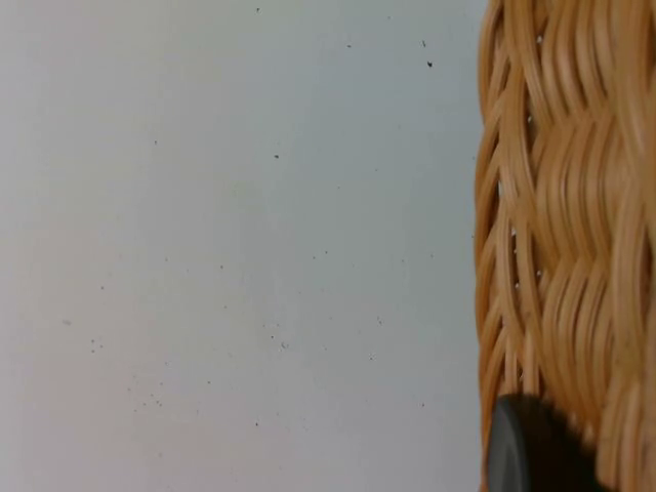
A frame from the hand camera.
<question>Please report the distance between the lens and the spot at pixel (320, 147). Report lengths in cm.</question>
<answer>27.7</answer>
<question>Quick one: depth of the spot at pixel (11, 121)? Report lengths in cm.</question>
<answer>23.4</answer>
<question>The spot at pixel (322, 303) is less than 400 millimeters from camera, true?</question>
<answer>yep</answer>
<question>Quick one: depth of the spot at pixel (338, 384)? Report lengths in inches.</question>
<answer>10.6</answer>
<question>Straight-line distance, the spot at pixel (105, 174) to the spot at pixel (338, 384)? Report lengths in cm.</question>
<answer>12.8</answer>
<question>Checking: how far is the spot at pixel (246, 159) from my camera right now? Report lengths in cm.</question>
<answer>26.6</answer>
